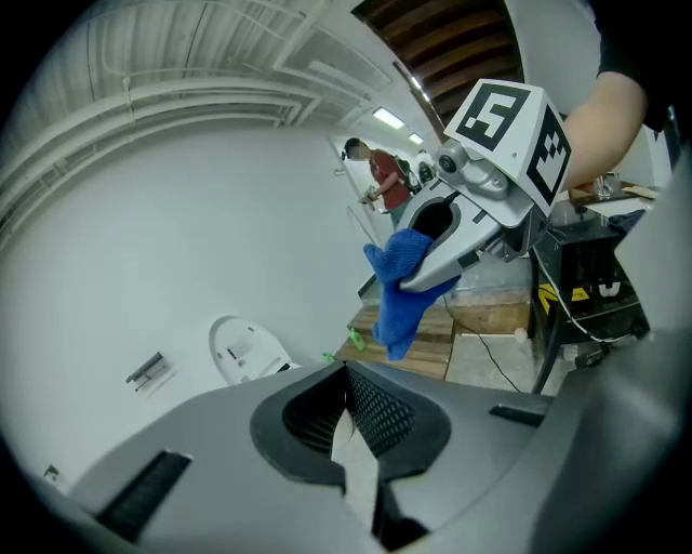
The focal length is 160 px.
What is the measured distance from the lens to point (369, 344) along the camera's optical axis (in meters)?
1.462

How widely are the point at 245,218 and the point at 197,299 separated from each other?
721 mm

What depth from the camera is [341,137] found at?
2.133 m

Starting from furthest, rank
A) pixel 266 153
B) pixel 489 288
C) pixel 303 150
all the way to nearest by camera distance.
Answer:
pixel 303 150
pixel 266 153
pixel 489 288

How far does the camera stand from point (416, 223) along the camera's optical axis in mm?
161

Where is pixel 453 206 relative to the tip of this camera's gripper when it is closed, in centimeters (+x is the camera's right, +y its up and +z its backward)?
(8.7, 11.7, -1.2)

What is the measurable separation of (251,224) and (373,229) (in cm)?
164.1

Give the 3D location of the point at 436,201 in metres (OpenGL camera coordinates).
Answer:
(0.088, 0.074, -0.138)

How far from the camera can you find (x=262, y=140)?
4.260 ft

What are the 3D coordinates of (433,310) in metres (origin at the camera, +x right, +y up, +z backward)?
(0.752, -0.271, -1.291)

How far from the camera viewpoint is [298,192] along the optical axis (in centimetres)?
154.2

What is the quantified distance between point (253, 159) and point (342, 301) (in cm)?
168.6

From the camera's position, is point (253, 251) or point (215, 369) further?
point (253, 251)

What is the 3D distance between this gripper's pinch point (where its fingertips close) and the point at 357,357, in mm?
1445

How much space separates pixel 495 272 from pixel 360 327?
4.376 feet

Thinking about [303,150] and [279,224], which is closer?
[279,224]

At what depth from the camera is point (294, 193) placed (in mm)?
1507

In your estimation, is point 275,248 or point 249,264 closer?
point 249,264

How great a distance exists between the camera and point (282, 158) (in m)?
1.452

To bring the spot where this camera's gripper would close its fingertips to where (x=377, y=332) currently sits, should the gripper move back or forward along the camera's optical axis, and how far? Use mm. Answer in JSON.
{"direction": "forward", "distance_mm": 76}

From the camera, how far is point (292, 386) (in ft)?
0.224

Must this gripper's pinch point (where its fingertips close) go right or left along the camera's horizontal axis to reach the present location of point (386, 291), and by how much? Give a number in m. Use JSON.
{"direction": "right", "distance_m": 0.033}

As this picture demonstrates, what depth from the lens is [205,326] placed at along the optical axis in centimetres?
88.5

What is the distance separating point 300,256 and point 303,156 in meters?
1.249

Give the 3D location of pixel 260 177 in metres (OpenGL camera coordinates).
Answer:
(-0.783, 0.927, -1.275)

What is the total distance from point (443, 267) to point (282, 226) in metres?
1.491

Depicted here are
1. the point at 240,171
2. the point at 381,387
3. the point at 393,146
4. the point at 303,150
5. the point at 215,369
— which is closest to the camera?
the point at 381,387
